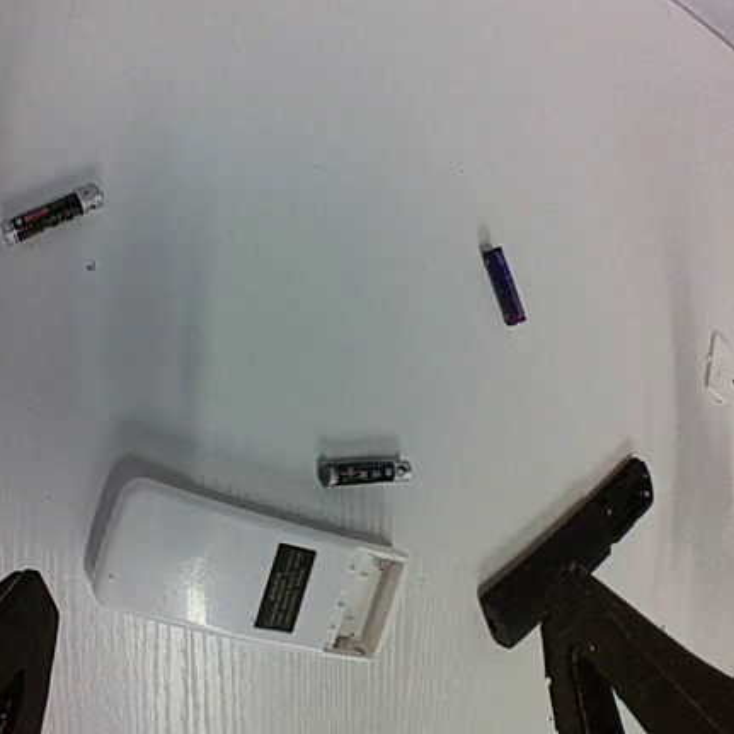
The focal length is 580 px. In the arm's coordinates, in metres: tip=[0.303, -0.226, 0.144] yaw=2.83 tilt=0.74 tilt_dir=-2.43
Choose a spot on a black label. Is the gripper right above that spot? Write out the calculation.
Black label: at (292, 564)
Going straight down, the gripper lands at: (154, 507)
Offset right in the picture ≈ 0.054 m
Offset up in the picture ≈ -0.026 m
Picture right, in the arm's axes = (cos(yaw), sin(yaw)) = (cos(2.83), sin(2.83)) = (-0.952, 0.307)
Picture up, in the arm's axes = (-sin(yaw), cos(yaw)) = (-0.307, -0.952)
Move = offset right * picture right + offset up * picture up = 0.054 * (-0.952, 0.307) + (-0.026) * (-0.307, -0.952) = (-0.043, 0.041) m
Goal = tip + move = (0.303, -0.226) + (-0.043, 0.041) = (0.260, -0.185) m
Length of the move = sqrt((-0.043)^2 + 0.041^2) = 0.059 m
Lined up (within 0.02 m)? 0.059 >= 0.02, so no
